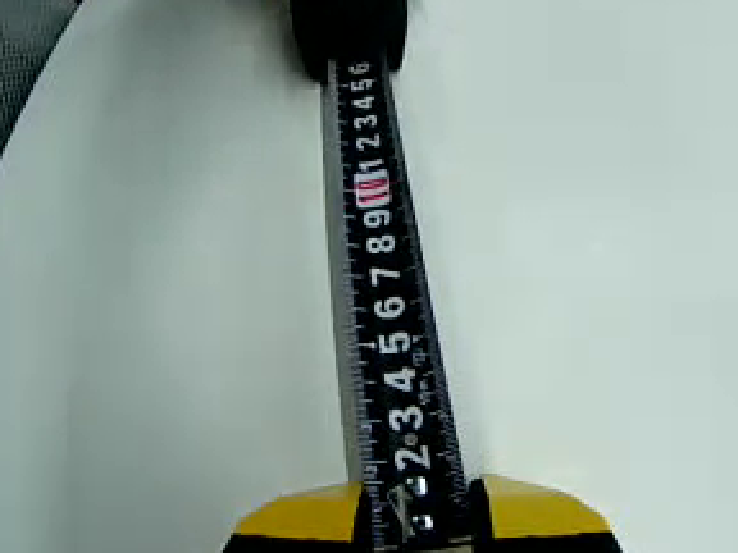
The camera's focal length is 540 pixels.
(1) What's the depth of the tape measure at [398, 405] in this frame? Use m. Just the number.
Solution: 0.13
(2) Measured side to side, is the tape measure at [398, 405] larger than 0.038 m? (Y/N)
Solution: N
